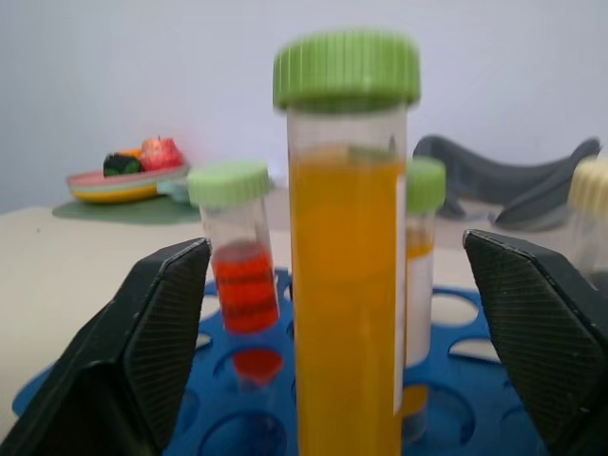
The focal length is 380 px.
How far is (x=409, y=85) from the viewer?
75 mm

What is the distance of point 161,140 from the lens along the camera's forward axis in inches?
26.74

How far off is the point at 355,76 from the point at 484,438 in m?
0.106

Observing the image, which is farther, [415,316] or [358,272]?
[415,316]

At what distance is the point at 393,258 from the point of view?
0.078m

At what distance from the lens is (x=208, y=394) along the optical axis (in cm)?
13.7

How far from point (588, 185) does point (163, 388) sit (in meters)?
0.120

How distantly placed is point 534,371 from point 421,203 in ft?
0.206

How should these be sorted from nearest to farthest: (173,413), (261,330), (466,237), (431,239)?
1. (173,413)
2. (466,237)
3. (431,239)
4. (261,330)

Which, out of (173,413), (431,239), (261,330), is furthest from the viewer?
(261,330)

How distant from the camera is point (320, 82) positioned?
72 millimetres

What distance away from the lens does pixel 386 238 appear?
77 mm

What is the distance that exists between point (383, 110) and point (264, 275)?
107mm

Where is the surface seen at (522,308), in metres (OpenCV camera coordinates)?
(0.044, 0.016, 0.074)

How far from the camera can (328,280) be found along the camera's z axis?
0.077m

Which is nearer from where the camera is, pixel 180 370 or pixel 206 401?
pixel 180 370

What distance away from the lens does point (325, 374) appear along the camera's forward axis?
0.272 ft

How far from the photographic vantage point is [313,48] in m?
0.071

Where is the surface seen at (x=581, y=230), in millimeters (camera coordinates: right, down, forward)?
(85, 1, 112)

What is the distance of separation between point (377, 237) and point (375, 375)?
0.101 ft

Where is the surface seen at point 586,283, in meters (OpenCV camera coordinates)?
(0.050, 0.010, 0.065)

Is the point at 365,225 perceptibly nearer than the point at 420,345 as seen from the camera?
Yes
